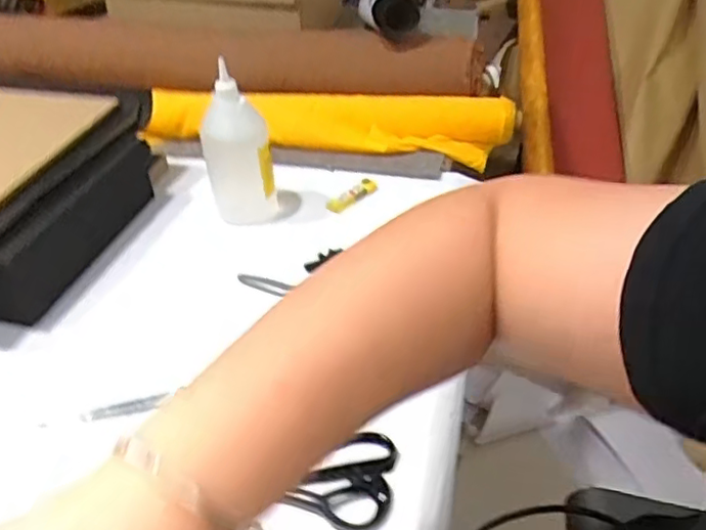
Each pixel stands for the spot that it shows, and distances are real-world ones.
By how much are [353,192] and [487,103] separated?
253 millimetres

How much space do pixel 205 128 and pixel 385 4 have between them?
0.987ft

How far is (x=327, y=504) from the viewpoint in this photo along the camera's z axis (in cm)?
50.3

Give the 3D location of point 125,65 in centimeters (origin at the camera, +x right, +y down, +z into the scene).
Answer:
(-36.3, -31.8, 103.6)

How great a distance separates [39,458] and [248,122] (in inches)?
15.38

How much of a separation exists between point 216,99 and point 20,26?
550 millimetres

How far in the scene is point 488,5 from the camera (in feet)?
5.97

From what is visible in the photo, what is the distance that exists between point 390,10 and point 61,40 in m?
0.56

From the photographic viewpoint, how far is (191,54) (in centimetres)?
100.0

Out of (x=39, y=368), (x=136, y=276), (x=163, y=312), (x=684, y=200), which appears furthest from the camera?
(x=136, y=276)

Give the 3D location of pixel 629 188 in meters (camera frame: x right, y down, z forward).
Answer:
(0.142, -0.039, 0.329)

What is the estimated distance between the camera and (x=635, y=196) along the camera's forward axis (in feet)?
1.06

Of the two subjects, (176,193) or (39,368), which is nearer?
(39,368)

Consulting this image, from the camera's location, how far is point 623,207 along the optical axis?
321 millimetres

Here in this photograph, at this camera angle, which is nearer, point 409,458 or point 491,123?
point 409,458

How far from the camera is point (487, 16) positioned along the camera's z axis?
1865mm

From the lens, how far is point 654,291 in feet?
0.86

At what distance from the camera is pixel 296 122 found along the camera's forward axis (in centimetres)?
94.1

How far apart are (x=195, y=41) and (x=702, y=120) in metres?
1.59

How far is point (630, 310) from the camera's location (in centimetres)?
27.0

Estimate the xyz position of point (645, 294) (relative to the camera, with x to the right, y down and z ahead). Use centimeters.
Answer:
(12.0, 1.2, 26.4)

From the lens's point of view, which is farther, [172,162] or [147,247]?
[172,162]

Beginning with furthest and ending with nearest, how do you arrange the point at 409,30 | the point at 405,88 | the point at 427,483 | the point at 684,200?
the point at 405,88 > the point at 409,30 > the point at 427,483 > the point at 684,200
